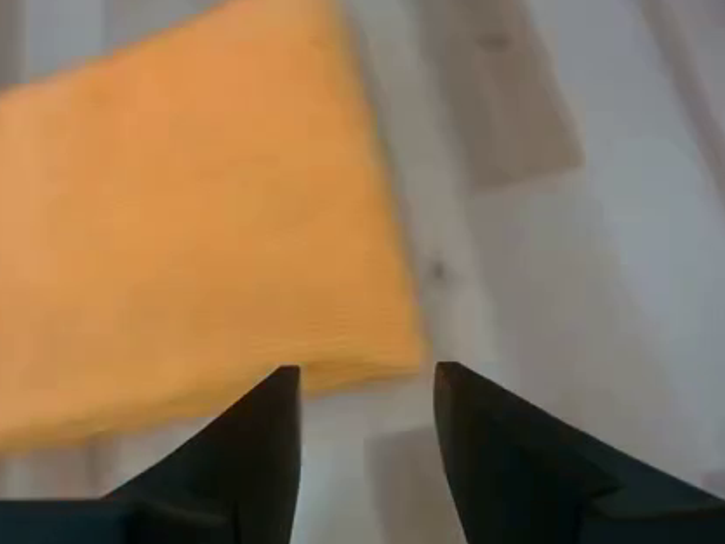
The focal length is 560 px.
Input: From this vantage point, how far off is the spot at pixel <642, 23> (millimeters)? No need to be exact.
Output: 214 millimetres
Input: I want to know how far the spot at pixel <113, 376> is from the spot at pixel <19, 80>. Use millimeters. No need to be exact.
Output: 164 millimetres
Input: Estimate the camera's range to the spot at pixel <19, 80>. Use millimeters. No need to be exact.
Output: 255 millimetres
Input: Distance of the spot at pixel <282, 209> from the lens (millimeters)? No need to be exact.
Output: 203 millimetres
Input: Estimate the real-world distance between the spot at pixel <642, 23> and the spot at pixel <432, 207>. Use millimeters. No need to be exact.
Output: 103 millimetres
Input: Is distance camera to the spot at pixel <432, 207> smaller than 120 millimetres? True or false?
Output: false
Input: What depth does the camera see the spot at pixel <677, 80> at (millimeters)? No need to be exact.
Output: 205 millimetres
Input: How far does the camera sit from the spot at pixel <113, 376> (millimeters)? No need to be exact.
Output: 184 millimetres
